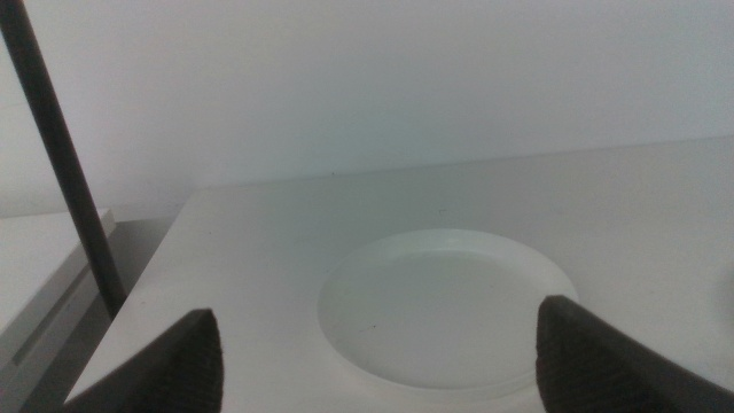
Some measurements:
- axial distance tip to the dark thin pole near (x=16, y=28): 277 millimeters
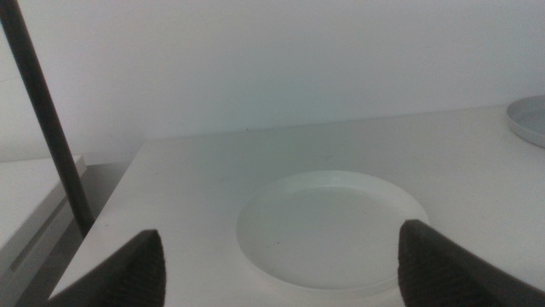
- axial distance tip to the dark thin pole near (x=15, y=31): 277 millimeters
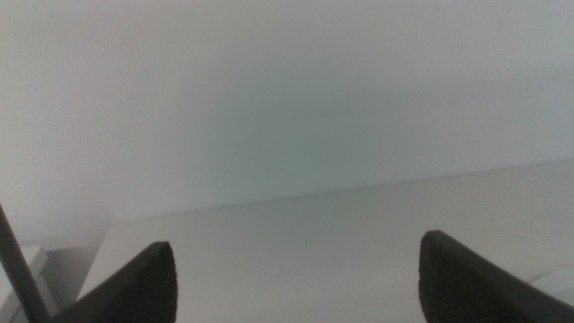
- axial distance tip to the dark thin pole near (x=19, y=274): 251 millimeters
